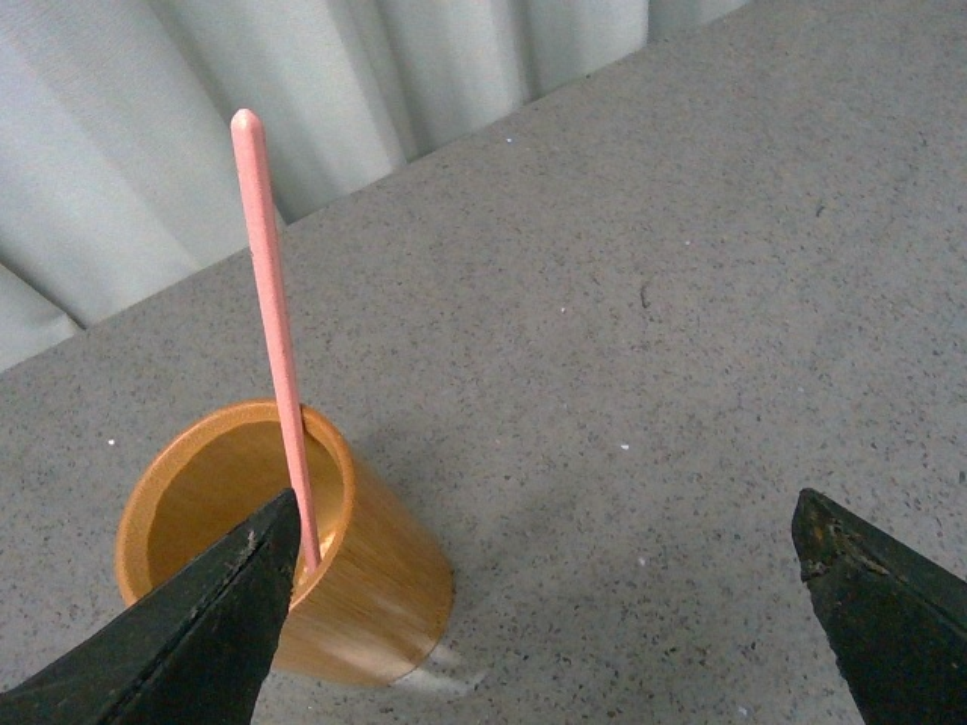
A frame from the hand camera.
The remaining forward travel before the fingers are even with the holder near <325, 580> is 0.044 m.
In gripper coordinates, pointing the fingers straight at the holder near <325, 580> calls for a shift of 0.054 m left and 0.071 m down.
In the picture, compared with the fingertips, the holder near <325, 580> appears lower.
